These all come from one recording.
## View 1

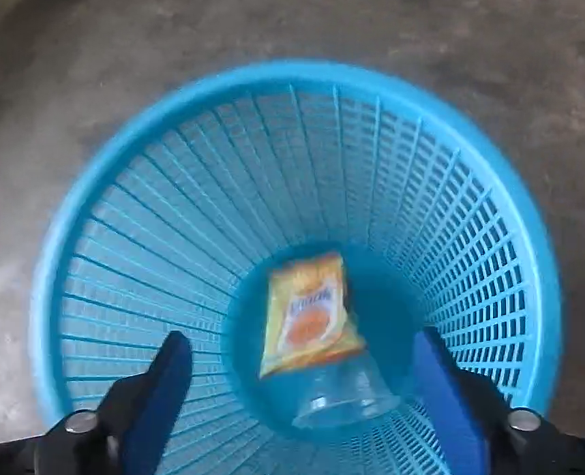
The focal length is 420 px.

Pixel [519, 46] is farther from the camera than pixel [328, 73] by 9.1 inches.
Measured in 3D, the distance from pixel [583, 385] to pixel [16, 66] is 37.9 inches.
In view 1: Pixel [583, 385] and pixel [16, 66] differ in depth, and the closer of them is pixel [583, 385].
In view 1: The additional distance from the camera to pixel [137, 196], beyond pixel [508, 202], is 2.7 inches.
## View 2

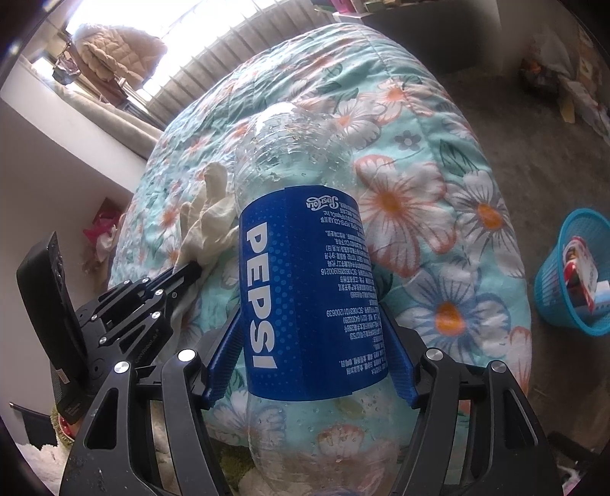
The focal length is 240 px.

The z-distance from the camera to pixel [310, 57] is 9.0 inches.
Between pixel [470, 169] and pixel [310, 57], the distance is 10.0 inches.
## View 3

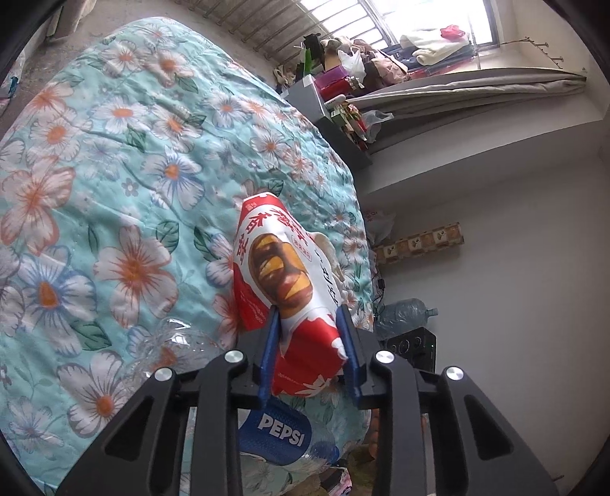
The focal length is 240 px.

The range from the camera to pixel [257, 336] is 3.6 inches.
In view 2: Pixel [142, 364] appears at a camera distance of 4.1 inches.
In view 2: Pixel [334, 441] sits 4.0 inches from the camera.
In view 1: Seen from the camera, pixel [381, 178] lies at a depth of 9.5 inches.
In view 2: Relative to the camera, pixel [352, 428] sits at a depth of 3.9 inches.
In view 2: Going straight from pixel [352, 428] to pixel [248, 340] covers 3.1 inches.
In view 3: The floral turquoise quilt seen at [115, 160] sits 5.1 inches from the camera.
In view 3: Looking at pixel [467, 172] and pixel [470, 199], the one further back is pixel [470, 199].
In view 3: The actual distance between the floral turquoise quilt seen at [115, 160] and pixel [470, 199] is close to 79.7 inches.
